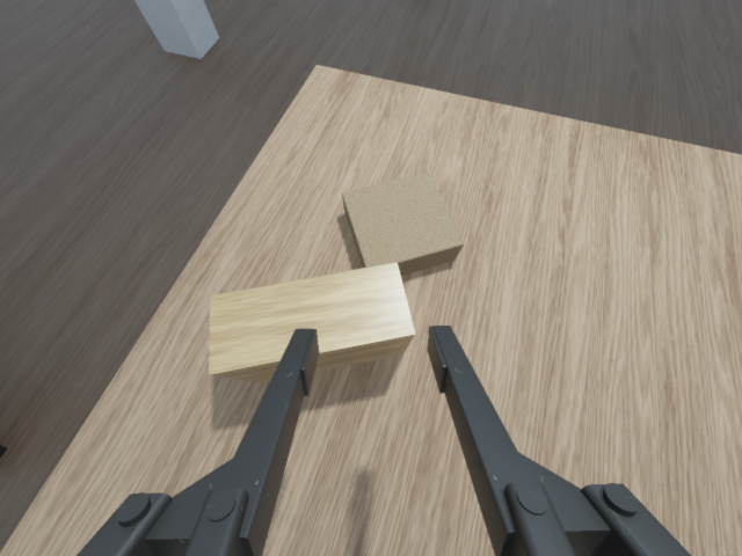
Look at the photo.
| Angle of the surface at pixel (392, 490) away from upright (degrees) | 90 |
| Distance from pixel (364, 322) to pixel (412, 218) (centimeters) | 11.7 |
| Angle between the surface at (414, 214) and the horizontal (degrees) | 0 |
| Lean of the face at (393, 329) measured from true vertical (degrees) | 90 |
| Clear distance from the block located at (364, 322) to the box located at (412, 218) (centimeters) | 1.7 |
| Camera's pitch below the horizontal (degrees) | 67 |
